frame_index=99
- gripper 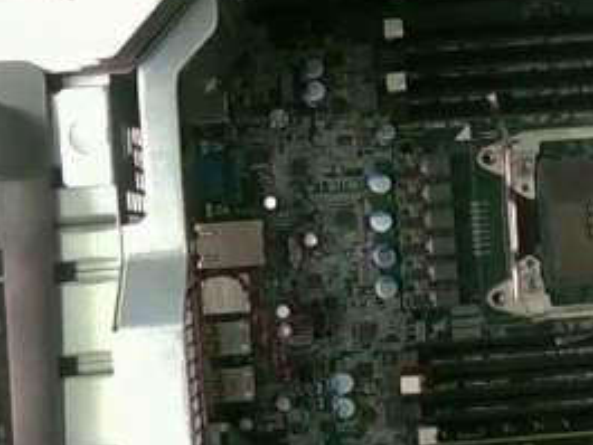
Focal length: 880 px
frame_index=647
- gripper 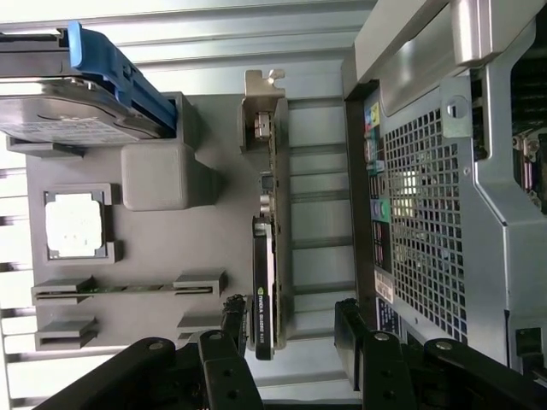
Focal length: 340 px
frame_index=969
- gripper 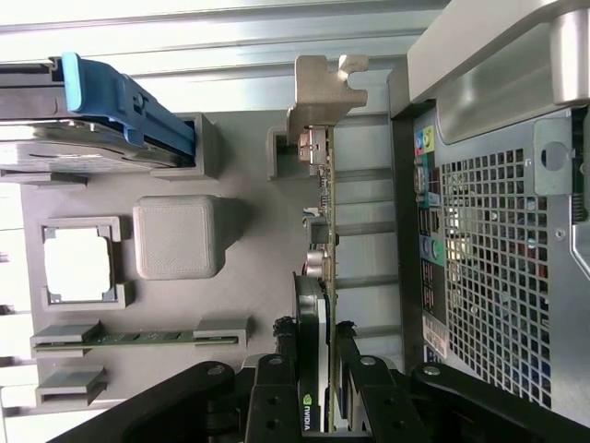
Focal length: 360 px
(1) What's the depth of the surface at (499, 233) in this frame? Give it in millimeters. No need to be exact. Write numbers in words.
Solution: one hundred fifty-eight millimetres
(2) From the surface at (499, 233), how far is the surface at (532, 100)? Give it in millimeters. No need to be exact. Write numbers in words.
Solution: fifty-seven millimetres
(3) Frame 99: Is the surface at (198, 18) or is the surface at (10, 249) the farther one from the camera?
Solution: the surface at (10, 249)
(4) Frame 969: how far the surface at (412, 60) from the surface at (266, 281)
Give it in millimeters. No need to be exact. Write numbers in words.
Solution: one hundred seventy-two millimetres
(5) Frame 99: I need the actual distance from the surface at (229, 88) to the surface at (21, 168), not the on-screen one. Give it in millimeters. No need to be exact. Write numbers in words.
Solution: ninety-three millimetres
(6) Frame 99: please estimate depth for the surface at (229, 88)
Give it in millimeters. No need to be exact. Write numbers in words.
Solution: three hundred fifty-five millimetres
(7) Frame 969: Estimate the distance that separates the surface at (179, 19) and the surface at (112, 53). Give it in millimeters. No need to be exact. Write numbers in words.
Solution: fifty-four millimetres
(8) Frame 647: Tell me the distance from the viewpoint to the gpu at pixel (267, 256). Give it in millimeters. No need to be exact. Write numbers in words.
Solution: two hundred eight millimetres
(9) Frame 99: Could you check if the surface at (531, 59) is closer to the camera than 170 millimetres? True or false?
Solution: false
